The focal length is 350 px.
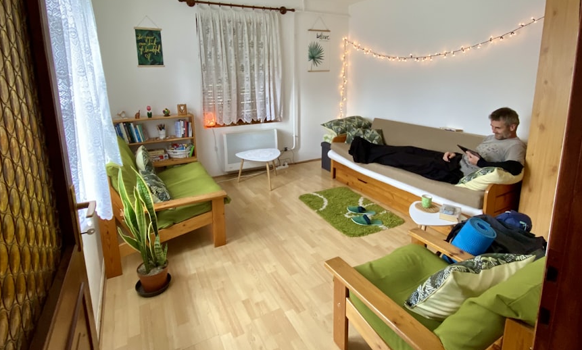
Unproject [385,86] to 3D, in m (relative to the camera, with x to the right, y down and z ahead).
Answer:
(1.30, -1.21, 4.82)

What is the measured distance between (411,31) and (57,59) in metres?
4.00

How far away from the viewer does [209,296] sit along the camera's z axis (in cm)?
231

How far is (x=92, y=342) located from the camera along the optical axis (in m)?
1.11

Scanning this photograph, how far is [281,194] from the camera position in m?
4.16

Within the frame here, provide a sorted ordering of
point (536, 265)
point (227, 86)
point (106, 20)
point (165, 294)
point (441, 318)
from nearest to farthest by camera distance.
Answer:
point (536, 265), point (441, 318), point (165, 294), point (106, 20), point (227, 86)

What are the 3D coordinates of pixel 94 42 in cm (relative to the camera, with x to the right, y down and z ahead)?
(-137, -93, 246)

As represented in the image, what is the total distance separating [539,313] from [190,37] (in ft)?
14.5

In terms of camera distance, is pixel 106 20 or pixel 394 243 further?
pixel 106 20

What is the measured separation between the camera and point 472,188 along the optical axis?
2938 mm

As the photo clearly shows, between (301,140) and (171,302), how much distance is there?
3553 mm

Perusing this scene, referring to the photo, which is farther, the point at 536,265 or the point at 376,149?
the point at 376,149

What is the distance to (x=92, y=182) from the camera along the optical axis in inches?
77.5

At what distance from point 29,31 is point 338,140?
4.04m

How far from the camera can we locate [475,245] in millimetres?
1751

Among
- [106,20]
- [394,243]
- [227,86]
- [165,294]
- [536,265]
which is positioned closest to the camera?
[536,265]

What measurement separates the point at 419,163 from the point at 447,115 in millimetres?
910

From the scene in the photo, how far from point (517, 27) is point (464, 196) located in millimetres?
1684

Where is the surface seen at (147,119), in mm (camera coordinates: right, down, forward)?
(-1636, -633, 3993)

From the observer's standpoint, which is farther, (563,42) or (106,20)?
(106,20)

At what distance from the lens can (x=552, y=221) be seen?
498mm

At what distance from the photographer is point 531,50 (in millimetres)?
3154

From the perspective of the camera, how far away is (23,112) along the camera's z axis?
80 cm
